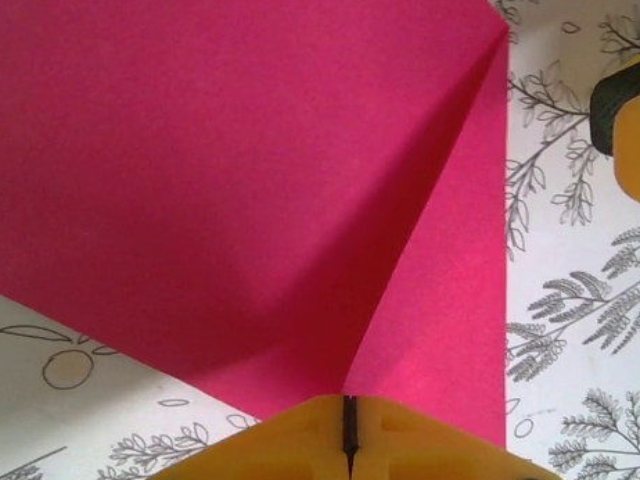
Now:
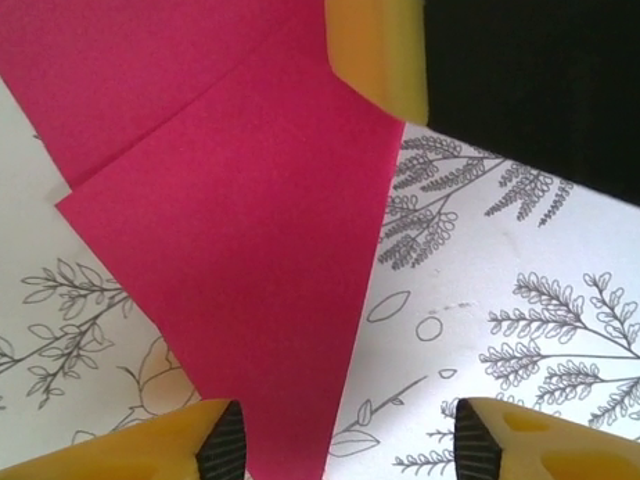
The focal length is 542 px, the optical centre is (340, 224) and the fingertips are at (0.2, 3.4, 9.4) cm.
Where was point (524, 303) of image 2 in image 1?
[586, 411]
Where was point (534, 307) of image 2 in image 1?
[591, 414]
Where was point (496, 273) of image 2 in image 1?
[576, 388]
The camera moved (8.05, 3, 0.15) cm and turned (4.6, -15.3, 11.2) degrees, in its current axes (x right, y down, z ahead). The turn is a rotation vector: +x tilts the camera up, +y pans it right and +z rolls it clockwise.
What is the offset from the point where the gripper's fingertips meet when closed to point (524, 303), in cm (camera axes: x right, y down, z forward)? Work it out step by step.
Same point in image 1: (586, 411)
Lens distortion: small
Corrected for the turn = (586, 411) rotated by (-4.6, 15.3, -11.2) degrees = (849, 424)
Shift in x = 849 − 524 = 325 px
Pixels from centre = 849 − 340 = 509 px
Depth = (focal length × move right − pixels from centre × move ahead) / shift = (542 × 8.05 − 509 × 0.15) / 325 = (4363.1 − 76.35) / 325 = 4286.75 / 325 = 13.2 cm
Right of the camera = (x − centre x) × depth / focal length = (524 − 340) × 13.2 / 542 = 4.5 cm
Down from the camera = (y − centre y) × depth / focal length = (303 − 224) × 13.2 / 542 = 1.9 cm
Offset = (right, down, depth) − fingertips = (4.5, 1.9, 13.2) − (0.2, 3.4, 9.4) = (4.3, -1.5, 3.8) cm
Is that point where the fingertips would close? no
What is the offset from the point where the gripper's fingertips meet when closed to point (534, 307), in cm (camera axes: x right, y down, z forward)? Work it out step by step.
Same point in image 1: (591, 414)
Lens distortion: small
Corrected for the turn = (591, 414) rotated by (-4.6, 15.3, -11.2) degrees = (858, 427)
Shift in x = 858 − 534 = 324 px
Pixels from centre = 858 − 340 = 518 px
Depth = (focal length × move right − pixels from centre × move ahead) / shift = (542 × 8.05 − 518 × 0.15) / 324 = (4363.1 − 77.7) / 324 = 4285.4 / 324 = 13.2 cm
Right of the camera = (x − centre x) × depth / focal length = (534 − 340) × 13.2 / 542 = 4.7 cm
Down from the camera = (y − centre y) × depth / focal length = (307 − 224) × 13.2 / 542 = 2.0 cm
Offset = (right, down, depth) − fingertips = (4.7, 2.0, 13.2) − (0.2, 3.4, 9.4) = (4.5, -1.4, 3.8) cm
Is that point where the fingertips would close? no
